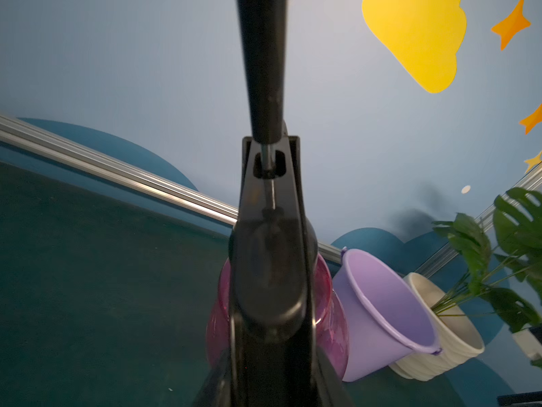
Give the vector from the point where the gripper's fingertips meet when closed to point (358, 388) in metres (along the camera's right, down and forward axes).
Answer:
(0.168, 0.280, 0.325)

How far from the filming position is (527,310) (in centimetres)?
43.0

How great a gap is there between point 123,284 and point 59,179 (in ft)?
0.764

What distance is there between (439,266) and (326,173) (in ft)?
1.694

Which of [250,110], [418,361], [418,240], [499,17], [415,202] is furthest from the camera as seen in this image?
[418,240]

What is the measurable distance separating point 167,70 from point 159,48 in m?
0.027

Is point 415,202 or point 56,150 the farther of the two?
point 415,202

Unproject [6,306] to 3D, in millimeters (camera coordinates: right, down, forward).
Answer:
(-302, 110, 260)

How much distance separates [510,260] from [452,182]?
0.663ft

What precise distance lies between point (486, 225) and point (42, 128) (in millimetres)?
1031

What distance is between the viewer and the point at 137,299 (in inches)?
13.22

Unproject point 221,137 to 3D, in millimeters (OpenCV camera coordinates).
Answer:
(-94, -115, 443)

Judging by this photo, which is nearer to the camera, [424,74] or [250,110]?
[250,110]

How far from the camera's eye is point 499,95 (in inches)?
18.93

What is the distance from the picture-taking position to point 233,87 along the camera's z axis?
1.318ft

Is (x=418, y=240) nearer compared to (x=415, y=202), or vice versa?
(x=415, y=202)

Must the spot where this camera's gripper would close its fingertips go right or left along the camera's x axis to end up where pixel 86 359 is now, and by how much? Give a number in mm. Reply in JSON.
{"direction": "left", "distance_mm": 217}

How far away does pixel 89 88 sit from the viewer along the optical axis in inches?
14.67

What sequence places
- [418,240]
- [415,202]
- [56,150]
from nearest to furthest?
[56,150] < [415,202] < [418,240]

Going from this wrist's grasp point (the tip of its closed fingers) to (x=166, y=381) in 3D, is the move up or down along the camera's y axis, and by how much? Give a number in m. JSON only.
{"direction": "down", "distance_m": 0.156}

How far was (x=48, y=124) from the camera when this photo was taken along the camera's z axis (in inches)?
15.34

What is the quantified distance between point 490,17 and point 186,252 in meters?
0.679

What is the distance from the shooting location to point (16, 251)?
306mm

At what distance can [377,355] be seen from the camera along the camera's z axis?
13.34 inches

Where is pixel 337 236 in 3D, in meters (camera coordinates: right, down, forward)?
(0.187, 0.089, 0.625)

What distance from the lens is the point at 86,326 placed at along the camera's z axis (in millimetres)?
282

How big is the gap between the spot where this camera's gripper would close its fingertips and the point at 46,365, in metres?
0.304
